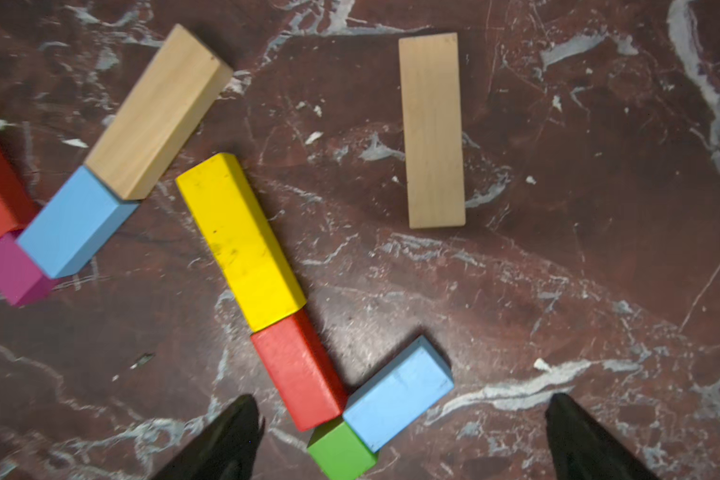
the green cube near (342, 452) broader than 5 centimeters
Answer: no
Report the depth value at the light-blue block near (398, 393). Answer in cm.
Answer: 18.0 centimeters
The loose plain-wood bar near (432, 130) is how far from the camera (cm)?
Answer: 16.5 centimeters
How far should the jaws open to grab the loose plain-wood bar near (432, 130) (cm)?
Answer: 3.0 centimeters
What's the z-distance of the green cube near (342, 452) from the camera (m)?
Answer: 0.185 meters
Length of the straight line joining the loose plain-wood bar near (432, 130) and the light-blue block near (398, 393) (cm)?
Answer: 13.5 centimeters
